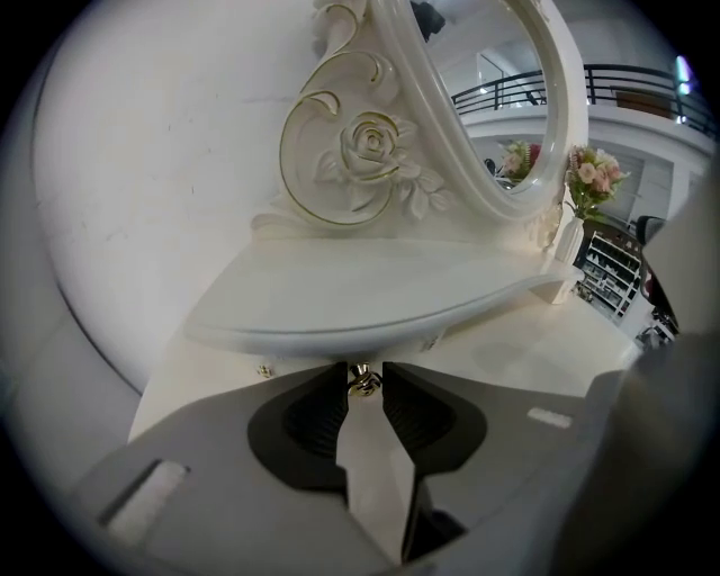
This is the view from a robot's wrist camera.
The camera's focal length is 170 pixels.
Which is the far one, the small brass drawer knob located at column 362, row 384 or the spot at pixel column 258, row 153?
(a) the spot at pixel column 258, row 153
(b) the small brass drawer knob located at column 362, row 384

a

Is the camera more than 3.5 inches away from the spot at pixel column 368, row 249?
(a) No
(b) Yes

b

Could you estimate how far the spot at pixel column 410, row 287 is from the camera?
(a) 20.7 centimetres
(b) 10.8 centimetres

b

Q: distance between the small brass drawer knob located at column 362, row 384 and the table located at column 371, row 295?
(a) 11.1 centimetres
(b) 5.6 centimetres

b

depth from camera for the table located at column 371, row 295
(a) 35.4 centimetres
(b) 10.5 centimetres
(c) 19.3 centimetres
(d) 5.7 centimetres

b

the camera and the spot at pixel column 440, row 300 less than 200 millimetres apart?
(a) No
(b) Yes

b

